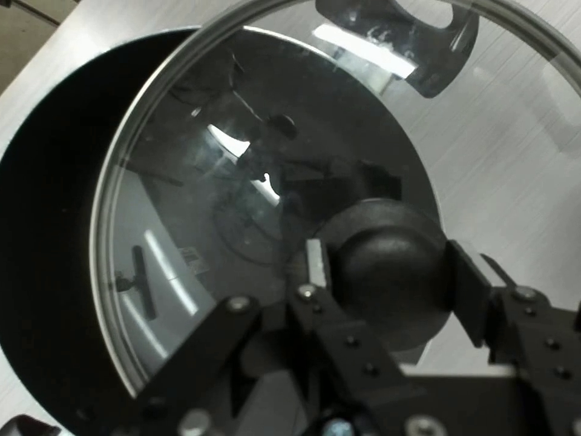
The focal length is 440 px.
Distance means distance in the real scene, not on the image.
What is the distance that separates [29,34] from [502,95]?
133.9 centimetres

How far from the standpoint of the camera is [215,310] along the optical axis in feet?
0.386

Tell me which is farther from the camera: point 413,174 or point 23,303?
point 23,303

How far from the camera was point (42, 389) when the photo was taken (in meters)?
0.254

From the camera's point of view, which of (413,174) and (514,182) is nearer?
(413,174)

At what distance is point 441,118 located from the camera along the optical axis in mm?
337

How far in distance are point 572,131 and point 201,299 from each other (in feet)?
1.007

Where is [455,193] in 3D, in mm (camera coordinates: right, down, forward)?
(129, -19, 345)

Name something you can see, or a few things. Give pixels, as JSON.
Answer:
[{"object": "round clear-glass lid", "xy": [339, 163]}]

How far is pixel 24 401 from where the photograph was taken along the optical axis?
35.9cm

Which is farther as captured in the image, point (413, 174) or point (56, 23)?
point (56, 23)

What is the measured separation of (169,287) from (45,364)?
0.365ft

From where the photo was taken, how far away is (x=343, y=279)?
0.509ft

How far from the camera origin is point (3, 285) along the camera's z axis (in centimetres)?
25.4

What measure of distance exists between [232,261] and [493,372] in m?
0.138

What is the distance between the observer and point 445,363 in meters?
0.360

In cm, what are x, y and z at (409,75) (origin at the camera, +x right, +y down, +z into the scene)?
(5.4, -6.5, 20.1)

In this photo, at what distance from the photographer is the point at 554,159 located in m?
0.340
